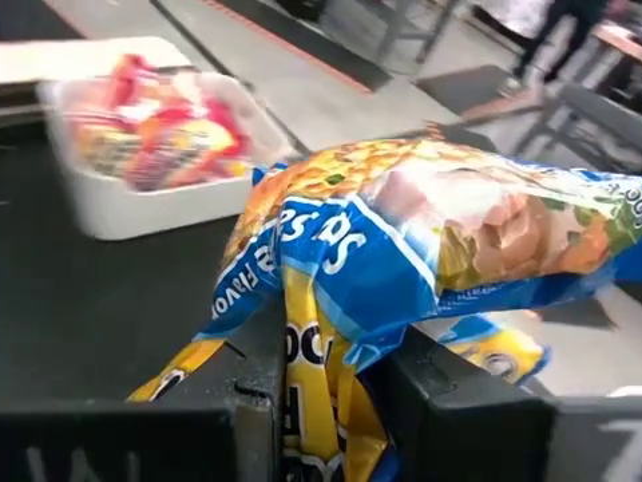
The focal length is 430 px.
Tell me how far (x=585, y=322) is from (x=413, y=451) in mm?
2207

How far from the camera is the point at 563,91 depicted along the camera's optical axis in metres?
2.49

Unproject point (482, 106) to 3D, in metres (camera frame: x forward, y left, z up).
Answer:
(3.169, -1.133, 0.953)

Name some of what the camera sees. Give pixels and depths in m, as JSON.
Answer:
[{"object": "blue-and-yellow packet", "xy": [448, 221], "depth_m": 0.076}]

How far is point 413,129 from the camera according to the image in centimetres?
259.3

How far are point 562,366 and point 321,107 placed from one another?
1635mm

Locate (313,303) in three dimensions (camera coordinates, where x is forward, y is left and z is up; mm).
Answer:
(76, 1, -11)

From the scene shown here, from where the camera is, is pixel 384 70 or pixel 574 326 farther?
pixel 384 70

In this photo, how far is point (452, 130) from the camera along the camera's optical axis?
2752 mm

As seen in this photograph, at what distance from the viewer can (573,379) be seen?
167.8 cm

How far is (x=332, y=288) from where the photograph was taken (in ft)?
0.25

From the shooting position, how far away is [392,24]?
117.26 inches

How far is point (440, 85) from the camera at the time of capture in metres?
3.17

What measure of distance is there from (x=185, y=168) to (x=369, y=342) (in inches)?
12.82

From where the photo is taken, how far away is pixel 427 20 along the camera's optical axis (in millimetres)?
3369

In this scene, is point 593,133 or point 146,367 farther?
point 593,133

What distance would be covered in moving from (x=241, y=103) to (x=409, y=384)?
1.453ft

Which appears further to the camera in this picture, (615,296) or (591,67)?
(591,67)
